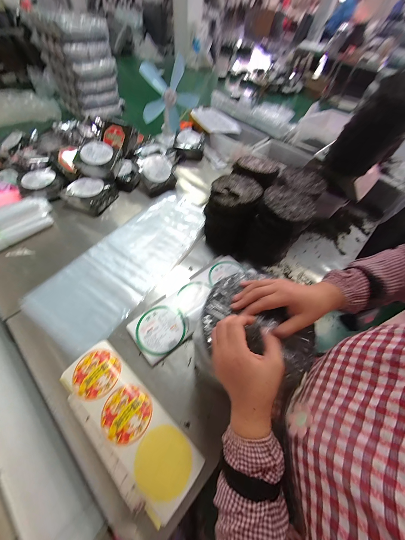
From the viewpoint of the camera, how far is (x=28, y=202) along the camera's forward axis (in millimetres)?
874

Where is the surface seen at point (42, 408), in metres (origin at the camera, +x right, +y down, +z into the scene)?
(-0.499, 0.433, 0.610)

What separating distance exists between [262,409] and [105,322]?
62.9 cm

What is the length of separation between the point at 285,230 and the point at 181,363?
2.011 ft

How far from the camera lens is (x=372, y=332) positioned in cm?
26.4

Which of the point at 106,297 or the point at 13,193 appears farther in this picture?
the point at 13,193

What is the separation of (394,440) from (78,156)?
133.9 centimetres

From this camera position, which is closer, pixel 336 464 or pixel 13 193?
pixel 336 464

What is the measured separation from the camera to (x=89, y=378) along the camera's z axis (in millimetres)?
578

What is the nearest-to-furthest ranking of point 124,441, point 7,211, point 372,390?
1. point 372,390
2. point 124,441
3. point 7,211

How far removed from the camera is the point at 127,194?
3.551 ft

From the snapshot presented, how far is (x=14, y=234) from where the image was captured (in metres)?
0.86

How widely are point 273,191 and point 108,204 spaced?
816mm

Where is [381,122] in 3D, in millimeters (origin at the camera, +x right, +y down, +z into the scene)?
(676, -556, 738)

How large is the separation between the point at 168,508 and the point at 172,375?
0.925 ft

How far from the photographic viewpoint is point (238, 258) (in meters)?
0.93

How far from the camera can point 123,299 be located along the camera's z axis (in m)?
0.74

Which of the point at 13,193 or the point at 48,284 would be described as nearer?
the point at 48,284

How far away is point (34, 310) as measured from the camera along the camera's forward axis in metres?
0.68

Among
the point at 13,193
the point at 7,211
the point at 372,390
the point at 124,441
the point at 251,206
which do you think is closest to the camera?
the point at 372,390

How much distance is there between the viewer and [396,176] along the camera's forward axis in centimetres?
111.7

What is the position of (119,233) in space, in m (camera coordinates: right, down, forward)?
(-0.384, -0.169, 0.909)

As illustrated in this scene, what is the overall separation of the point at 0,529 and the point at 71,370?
0.33 metres
